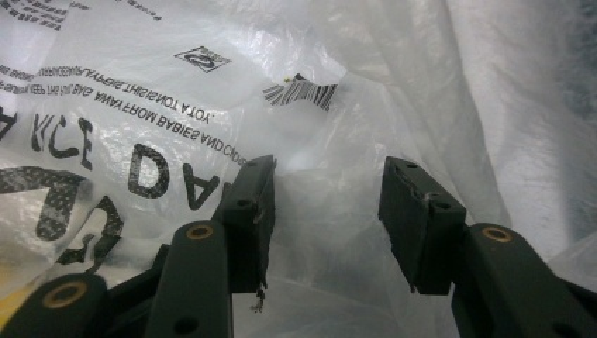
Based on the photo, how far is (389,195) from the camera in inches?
3.81

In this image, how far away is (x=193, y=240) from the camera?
66mm

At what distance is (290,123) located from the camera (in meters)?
0.131

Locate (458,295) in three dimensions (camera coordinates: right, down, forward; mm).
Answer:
(38, 30, 71)

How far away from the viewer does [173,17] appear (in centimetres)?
16.3

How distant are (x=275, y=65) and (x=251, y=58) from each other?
0.042 feet

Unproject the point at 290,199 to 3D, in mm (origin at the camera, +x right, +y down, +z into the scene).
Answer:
(-3, 11, 106)

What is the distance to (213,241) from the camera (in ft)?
0.216

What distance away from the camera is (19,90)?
14.1cm

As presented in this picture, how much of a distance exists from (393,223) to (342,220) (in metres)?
0.019

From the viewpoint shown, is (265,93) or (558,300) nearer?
(558,300)

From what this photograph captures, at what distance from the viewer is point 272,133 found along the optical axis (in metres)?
0.126

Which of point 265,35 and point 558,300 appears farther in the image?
point 265,35

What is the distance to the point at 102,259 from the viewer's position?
0.359ft

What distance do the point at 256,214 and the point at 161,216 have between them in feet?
0.230

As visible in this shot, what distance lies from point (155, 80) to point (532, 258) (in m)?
0.146

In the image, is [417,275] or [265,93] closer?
[417,275]

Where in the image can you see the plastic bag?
(141, 106)
